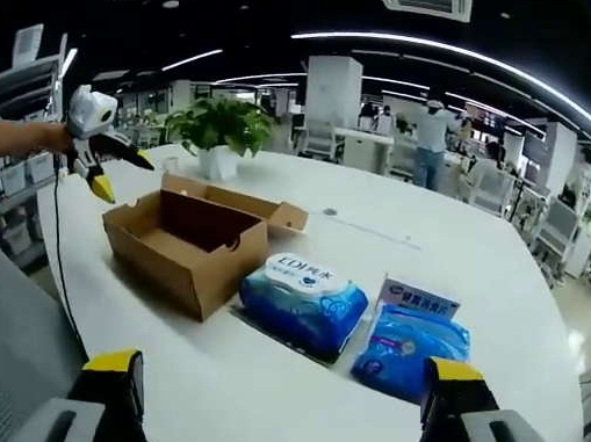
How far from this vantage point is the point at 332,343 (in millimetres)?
241

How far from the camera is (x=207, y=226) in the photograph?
434 millimetres

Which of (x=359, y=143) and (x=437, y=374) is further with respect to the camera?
(x=359, y=143)

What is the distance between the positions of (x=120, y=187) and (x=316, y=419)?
0.97 meters

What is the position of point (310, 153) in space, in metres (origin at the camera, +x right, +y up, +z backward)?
(0.233, 1.022, -3.623)

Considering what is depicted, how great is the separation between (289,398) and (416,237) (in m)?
0.49

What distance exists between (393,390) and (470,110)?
3549mm

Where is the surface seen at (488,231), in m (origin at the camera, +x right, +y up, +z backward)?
(0.665, -0.017, -0.655)

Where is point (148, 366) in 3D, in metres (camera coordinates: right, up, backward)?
(-0.170, -0.164, -0.208)

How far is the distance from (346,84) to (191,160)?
490.3cm

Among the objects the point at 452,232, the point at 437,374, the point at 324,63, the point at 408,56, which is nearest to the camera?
the point at 437,374

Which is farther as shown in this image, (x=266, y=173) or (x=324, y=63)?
(x=324, y=63)

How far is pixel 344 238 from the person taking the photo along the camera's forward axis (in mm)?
519

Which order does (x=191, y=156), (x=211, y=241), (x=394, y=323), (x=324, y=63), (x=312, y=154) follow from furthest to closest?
(x=324, y=63) → (x=312, y=154) → (x=191, y=156) → (x=211, y=241) → (x=394, y=323)

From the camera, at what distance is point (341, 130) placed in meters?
3.40

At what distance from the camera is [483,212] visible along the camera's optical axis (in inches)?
33.09

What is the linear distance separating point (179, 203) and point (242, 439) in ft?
1.40

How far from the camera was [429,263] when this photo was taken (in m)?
0.45

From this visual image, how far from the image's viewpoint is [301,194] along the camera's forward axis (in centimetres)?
75.0

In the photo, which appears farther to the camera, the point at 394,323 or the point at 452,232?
the point at 452,232

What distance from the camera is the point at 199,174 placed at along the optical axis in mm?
912

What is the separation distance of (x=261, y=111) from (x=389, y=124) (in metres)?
5.03

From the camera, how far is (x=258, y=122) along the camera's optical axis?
0.79 metres
